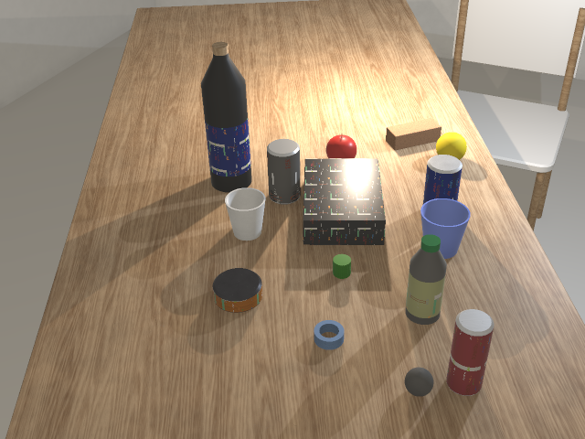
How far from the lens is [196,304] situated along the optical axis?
1.253m

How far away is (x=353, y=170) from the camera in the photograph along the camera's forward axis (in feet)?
4.856

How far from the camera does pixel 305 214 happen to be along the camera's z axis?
136.0 centimetres

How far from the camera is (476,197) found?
4.906 ft

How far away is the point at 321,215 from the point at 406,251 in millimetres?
173

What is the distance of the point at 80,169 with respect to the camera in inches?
123.03

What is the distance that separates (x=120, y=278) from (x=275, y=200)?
359mm

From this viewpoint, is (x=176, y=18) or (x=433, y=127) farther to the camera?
(x=176, y=18)

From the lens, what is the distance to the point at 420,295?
45.88 inches

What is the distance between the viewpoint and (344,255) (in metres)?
1.302

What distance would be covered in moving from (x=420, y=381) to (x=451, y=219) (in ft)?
1.317

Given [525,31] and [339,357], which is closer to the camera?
[339,357]

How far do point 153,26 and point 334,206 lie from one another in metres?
1.210

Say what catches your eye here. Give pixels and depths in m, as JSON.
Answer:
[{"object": "ball", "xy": [419, 381], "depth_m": 1.054}, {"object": "can", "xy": [469, 351], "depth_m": 1.020}]

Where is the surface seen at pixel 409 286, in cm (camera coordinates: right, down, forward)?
(19.1, 11.0, 117.7)

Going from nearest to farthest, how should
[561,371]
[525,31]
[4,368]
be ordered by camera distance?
[561,371] → [4,368] → [525,31]

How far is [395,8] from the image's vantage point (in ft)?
7.794

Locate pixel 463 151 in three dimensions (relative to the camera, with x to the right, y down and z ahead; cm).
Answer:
(37.3, -14.8, 157.2)
